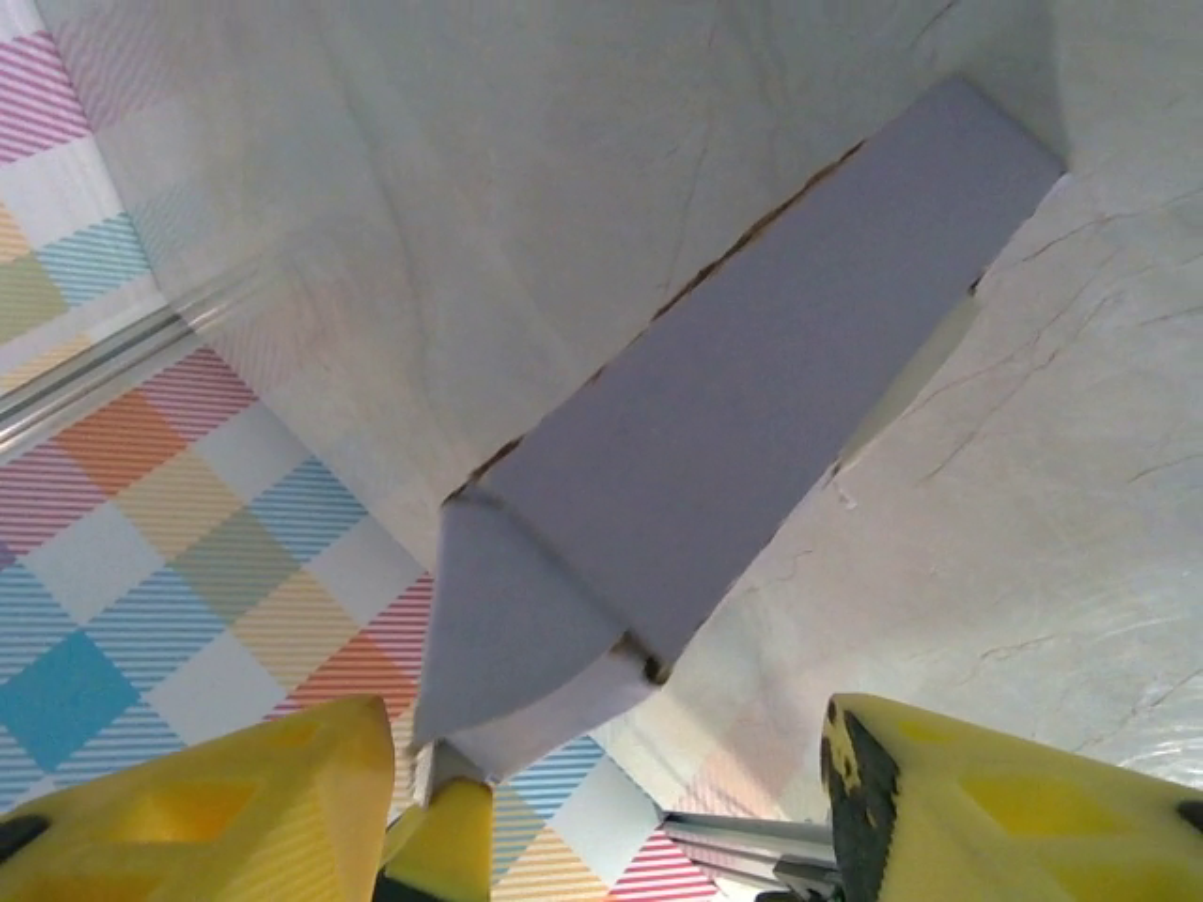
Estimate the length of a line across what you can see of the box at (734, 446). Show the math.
True span ≈ 3.1 cm
Endpoints: (619, 355), (801, 499)
Span in pixels = √((801 - 619)² + (499 - 355)²) = 232 px
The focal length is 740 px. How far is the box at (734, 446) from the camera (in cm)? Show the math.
Distance = focal length · true span / span in pixels = 740 · 3.1 / 232 = 9.9 cm
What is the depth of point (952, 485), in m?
0.210
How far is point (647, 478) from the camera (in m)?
0.094
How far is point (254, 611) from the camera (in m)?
0.714
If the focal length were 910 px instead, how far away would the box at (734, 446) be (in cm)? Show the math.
Distance = focal length · true span / span in pixels = 910 · 3.1 / 232 = 12.2 cm
